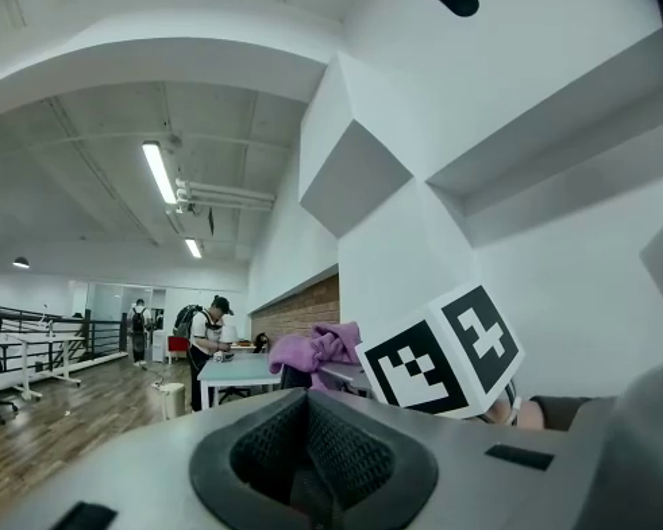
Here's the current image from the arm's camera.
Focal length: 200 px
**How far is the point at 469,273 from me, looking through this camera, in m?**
~0.483 metres.

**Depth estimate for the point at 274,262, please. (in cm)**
~226.2 centimetres.

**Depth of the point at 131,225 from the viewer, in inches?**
~127.3 inches.

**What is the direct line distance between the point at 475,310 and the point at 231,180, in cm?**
~333.4 centimetres.

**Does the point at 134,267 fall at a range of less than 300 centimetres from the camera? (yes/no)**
No.

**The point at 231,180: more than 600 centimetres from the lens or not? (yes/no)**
No.

